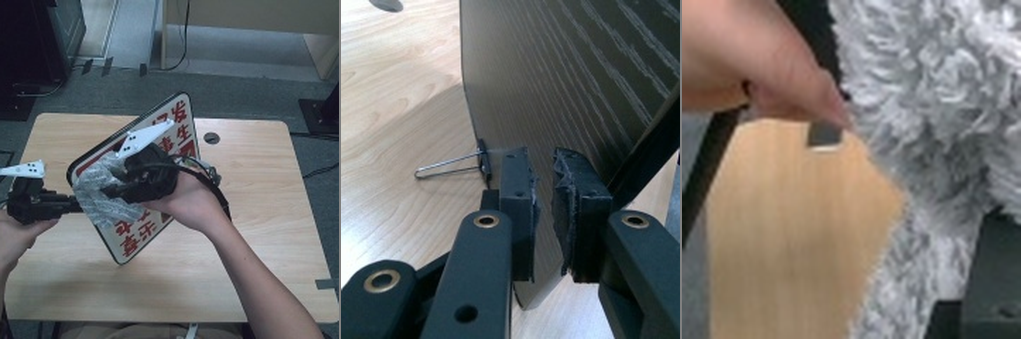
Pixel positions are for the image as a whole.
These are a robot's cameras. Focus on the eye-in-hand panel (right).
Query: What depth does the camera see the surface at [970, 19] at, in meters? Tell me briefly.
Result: From the lens, the surface at [970, 19] is about 0.083m away.
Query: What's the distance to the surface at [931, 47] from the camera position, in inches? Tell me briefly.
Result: The distance from the camera to the surface at [931, 47] is 3.4in.
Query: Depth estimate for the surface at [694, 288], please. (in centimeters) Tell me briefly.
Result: The estimated depth of the surface at [694, 288] from the camera is 128.9cm.
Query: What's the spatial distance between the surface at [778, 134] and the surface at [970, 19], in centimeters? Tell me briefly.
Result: The distance separating the surface at [778, 134] and the surface at [970, 19] is roughly 41.6cm.
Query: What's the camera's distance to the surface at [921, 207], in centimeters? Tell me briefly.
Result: Seen from the camera, the surface at [921, 207] lies at a depth of 10.1cm.
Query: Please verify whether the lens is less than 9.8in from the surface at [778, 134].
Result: no
